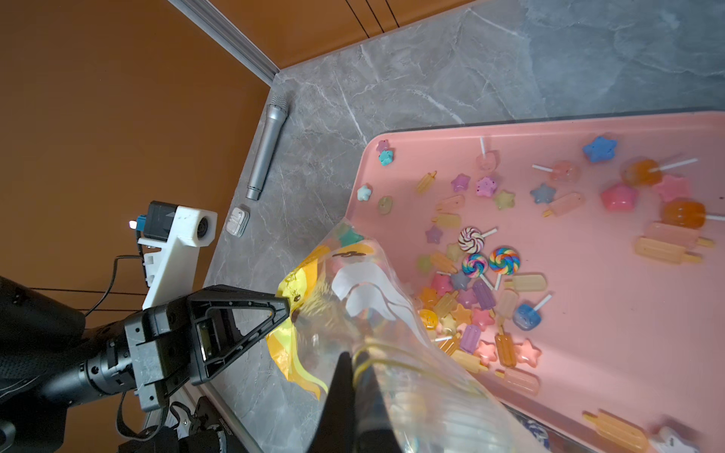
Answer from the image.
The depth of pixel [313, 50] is 630 millimetres.
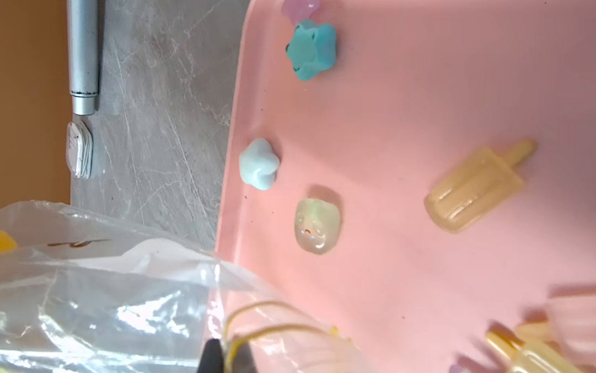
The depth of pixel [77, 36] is 349 millimetres.
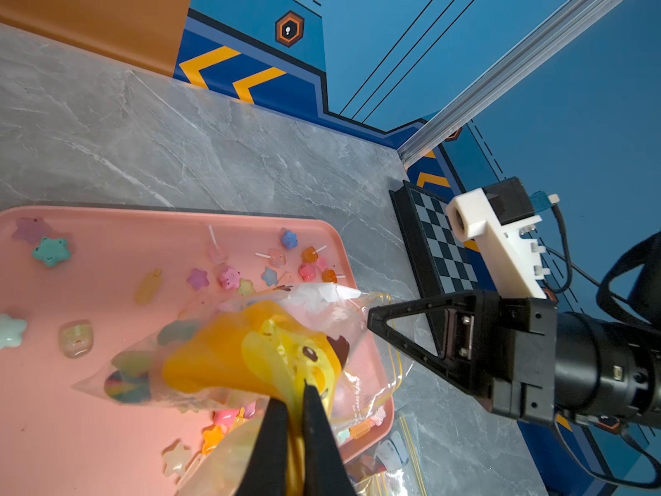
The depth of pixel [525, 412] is 169 millimetres.
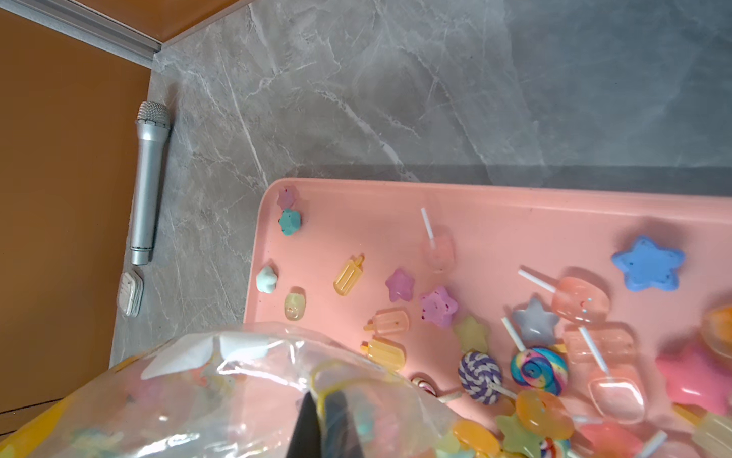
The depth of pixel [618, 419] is 178 millimetres.
